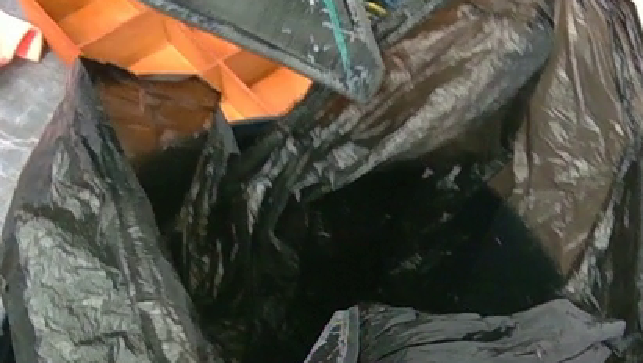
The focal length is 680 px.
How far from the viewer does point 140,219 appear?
0.173m

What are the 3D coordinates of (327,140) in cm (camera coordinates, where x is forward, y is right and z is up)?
(22.5, 0.2, 1.3)

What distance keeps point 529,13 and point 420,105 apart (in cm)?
4.4

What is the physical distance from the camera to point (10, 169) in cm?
57.6

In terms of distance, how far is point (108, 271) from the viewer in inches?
6.56

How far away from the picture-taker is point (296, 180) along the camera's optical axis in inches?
8.97

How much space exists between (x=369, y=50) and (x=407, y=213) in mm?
57

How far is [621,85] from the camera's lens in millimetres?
203

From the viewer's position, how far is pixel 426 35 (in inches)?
8.56

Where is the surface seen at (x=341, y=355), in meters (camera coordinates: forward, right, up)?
(0.111, 0.004, -0.029)

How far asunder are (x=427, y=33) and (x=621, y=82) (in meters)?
0.061

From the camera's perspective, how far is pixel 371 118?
222 mm

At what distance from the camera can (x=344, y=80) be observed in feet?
0.692

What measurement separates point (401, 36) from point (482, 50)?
1.03 inches

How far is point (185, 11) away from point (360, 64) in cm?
5.3

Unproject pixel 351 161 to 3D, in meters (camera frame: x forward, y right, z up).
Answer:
(0.224, 0.010, 0.006)

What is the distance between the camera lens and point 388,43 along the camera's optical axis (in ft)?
0.719
